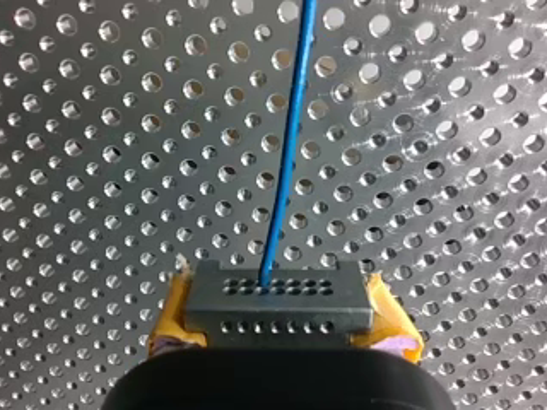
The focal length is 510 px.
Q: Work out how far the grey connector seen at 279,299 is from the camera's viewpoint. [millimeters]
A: Maybe 114 millimeters.
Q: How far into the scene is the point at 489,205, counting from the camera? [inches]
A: It's 10.1 inches away.
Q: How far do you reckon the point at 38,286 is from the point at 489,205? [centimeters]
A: They're about 25.8 centimeters apart.
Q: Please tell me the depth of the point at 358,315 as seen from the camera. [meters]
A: Its depth is about 0.111 meters.
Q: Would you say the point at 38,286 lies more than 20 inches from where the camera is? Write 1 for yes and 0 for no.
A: 0
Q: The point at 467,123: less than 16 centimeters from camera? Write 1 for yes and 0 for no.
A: 0
